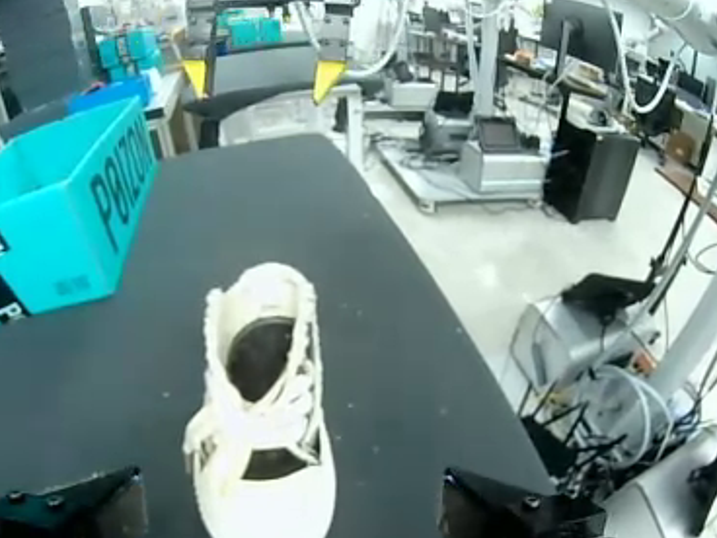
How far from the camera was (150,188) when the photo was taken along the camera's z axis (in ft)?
2.153

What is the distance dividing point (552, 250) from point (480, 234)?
37.6 cm

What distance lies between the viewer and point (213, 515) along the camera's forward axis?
207 mm

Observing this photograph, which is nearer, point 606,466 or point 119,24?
point 606,466

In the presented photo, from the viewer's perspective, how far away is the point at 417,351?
376 mm

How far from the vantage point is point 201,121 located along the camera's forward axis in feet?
4.510

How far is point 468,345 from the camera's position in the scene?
1.262 ft

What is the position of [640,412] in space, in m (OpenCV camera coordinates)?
(0.745, 0.320, 0.834)

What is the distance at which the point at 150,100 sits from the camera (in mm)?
1385

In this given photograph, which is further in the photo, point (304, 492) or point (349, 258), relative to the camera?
point (349, 258)

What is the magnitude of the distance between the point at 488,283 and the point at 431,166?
3.011 feet

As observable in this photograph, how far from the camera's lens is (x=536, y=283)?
166.7 centimetres

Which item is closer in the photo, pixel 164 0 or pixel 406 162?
pixel 406 162

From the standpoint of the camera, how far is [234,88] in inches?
51.68

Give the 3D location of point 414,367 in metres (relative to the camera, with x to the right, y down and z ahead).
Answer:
(0.051, 0.087, 0.362)

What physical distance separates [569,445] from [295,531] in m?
1.000

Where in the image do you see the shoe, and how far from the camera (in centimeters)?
(264,420), 22.9 centimeters

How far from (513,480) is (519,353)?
93.7 centimetres
